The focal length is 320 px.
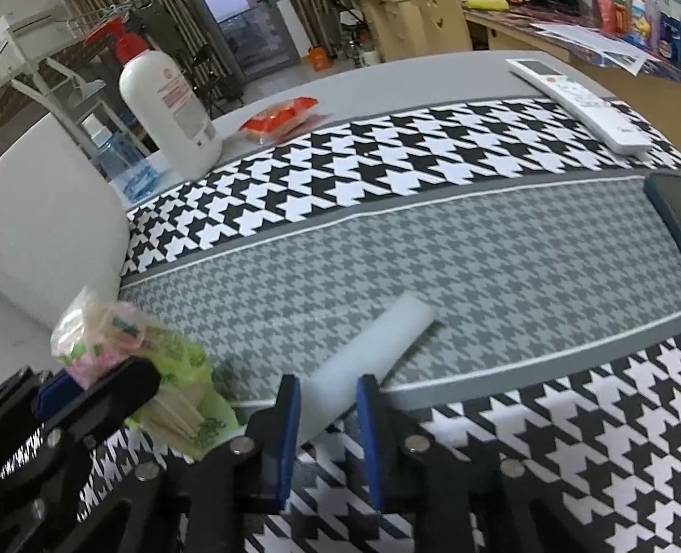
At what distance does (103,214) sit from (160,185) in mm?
105

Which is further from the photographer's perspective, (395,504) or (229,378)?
(229,378)

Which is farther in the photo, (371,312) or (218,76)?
(218,76)

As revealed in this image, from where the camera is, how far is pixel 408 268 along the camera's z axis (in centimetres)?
15.7

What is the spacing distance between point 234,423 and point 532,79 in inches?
14.75

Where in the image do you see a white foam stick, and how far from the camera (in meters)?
(369, 349), 0.128 meters

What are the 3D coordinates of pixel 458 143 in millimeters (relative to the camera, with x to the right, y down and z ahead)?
(86, -99, 207)

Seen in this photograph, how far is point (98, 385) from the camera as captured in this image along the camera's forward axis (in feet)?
0.27

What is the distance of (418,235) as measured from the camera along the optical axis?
0.17 metres

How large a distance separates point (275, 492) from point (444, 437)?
72 millimetres

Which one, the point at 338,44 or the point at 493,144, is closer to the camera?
the point at 493,144

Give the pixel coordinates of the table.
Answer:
(431, 239)

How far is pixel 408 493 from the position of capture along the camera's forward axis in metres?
0.06

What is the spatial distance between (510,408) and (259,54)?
406.6cm

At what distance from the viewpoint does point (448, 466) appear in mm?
65

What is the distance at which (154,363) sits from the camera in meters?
0.10

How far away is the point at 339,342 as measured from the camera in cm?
14.3

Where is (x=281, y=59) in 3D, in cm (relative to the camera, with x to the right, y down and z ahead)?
(-65.1, -257.7, 307.3)

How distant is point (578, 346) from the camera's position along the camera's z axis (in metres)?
0.11
